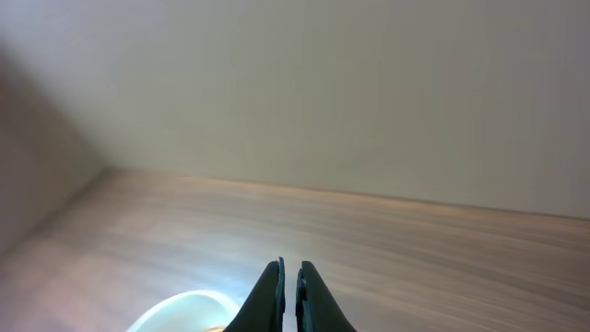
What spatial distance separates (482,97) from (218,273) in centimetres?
45.7

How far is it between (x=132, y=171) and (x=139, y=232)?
0.302m

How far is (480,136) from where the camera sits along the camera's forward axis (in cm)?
36.1

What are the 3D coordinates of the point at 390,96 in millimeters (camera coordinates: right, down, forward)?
(124, -87, 376)

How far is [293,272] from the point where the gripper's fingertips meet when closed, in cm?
38.3

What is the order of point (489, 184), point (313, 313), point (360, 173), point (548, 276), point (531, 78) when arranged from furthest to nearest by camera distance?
point (360, 173)
point (489, 184)
point (548, 276)
point (531, 78)
point (313, 313)

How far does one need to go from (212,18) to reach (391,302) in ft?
1.457

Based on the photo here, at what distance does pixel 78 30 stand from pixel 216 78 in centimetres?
30.3

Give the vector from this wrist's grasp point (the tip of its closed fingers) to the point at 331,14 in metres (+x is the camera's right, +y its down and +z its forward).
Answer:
(0.045, -0.206, 0.241)

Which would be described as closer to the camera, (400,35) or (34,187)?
(400,35)

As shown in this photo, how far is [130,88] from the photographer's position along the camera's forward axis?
610 mm

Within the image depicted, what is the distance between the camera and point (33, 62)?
706 mm

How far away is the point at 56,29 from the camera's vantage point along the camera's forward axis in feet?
1.896

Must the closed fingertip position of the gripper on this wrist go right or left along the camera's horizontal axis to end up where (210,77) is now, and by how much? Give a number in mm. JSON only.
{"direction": "left", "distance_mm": 133}

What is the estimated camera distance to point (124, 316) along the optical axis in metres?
0.498

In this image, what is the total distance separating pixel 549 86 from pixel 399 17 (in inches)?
6.44

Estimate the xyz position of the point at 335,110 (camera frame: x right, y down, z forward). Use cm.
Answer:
(6.2, -7.9, 42.7)

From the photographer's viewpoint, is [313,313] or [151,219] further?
[151,219]

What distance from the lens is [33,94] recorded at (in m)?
0.820

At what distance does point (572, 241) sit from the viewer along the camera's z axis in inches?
14.15

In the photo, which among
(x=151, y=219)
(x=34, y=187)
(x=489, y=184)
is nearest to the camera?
(x=489, y=184)

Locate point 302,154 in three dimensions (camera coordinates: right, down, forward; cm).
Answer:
(1.9, -1.9, 52.2)

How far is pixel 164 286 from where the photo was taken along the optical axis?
51.9cm

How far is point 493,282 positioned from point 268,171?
0.401 meters

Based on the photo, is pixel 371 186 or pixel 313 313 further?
pixel 371 186

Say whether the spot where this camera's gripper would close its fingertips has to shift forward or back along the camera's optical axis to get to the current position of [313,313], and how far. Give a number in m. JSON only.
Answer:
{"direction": "back", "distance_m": 0.033}

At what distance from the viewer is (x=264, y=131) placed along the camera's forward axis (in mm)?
524
